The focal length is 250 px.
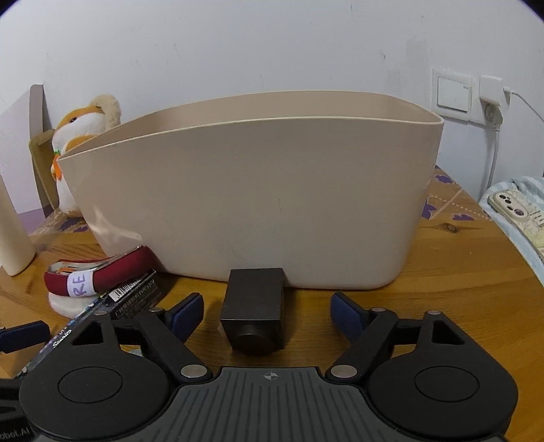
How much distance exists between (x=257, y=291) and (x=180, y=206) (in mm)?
65

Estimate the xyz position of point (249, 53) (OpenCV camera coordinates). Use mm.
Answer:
(-34, -284, 313)

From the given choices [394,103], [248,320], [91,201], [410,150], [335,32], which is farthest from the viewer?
[335,32]

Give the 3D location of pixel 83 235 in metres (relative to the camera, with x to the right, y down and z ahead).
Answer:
(-0.256, -0.004, 0.278)

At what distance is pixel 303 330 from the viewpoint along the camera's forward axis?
5.94 inches

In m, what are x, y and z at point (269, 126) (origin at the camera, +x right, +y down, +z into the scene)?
(-0.001, -0.046, 0.097)

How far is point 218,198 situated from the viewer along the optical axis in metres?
0.128

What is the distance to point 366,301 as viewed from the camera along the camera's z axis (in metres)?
0.163

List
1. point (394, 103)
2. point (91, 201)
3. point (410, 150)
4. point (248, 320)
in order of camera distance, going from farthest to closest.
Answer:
point (394, 103) → point (91, 201) → point (248, 320) → point (410, 150)

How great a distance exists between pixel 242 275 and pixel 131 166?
0.092 m

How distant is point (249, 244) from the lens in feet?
0.483

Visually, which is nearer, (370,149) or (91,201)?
(370,149)

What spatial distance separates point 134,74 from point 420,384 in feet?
1.687

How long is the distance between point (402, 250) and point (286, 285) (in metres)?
0.080

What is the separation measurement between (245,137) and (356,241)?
0.079 m

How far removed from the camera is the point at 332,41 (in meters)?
0.289

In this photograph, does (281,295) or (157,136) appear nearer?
(157,136)

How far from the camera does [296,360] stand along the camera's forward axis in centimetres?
13.4

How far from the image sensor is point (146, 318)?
0.286 ft

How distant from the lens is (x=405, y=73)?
30.0 cm

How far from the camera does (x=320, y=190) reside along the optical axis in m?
0.115

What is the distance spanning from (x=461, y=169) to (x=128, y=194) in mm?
522

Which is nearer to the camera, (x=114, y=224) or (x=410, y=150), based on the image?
(x=410, y=150)
